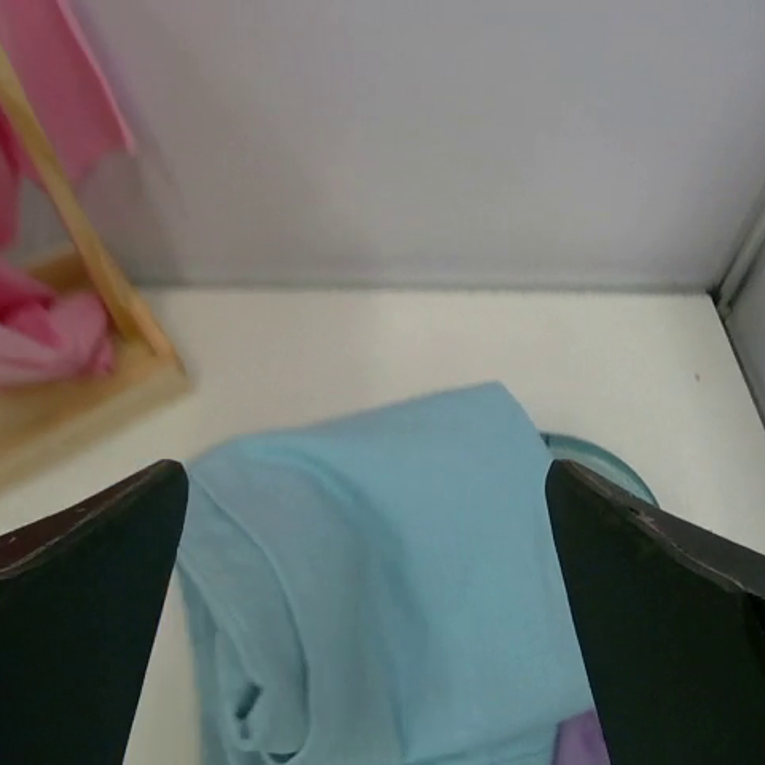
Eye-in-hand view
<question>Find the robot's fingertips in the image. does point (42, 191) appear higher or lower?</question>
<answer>Higher</answer>
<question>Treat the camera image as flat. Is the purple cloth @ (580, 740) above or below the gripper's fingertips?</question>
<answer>Below</answer>
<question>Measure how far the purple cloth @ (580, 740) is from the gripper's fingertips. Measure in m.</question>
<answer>About 0.331 m</answer>
